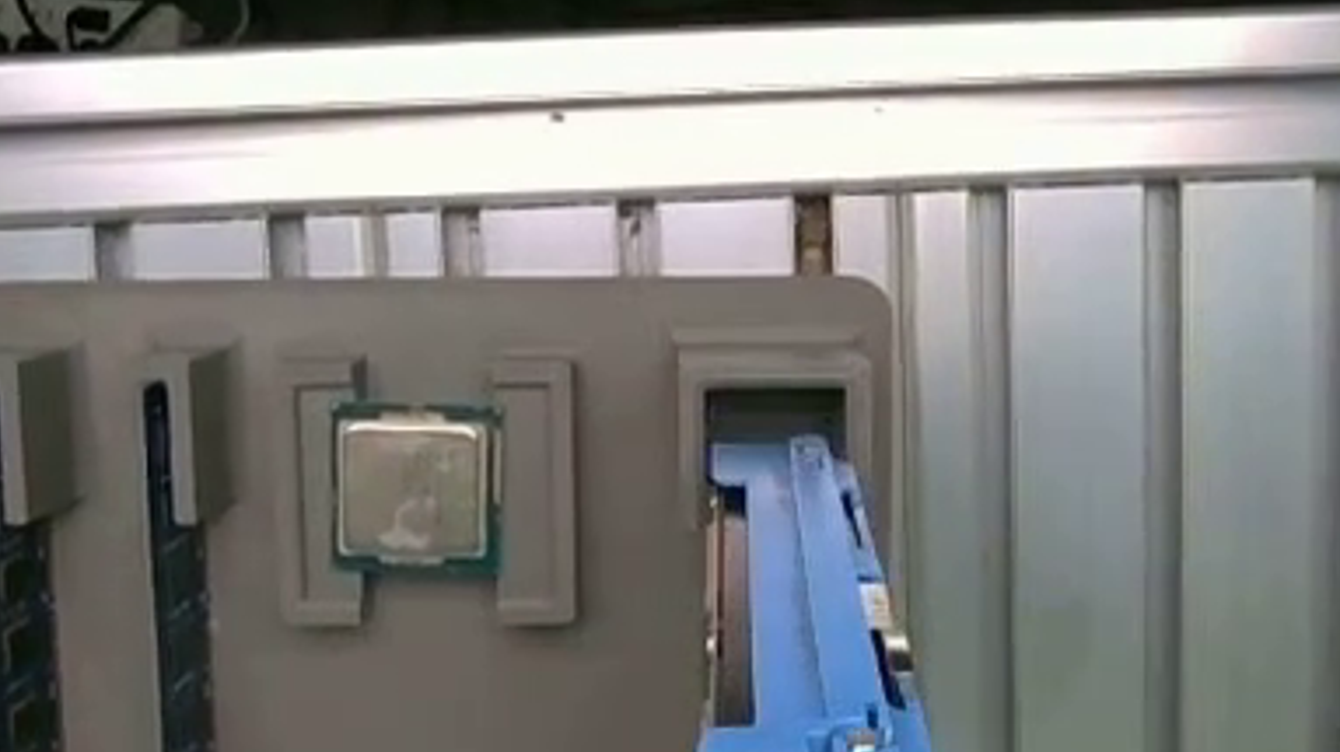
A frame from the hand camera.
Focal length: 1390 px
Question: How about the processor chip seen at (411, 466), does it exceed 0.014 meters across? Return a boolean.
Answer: True

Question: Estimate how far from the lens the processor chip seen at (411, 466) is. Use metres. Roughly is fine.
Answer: 0.30 meters.

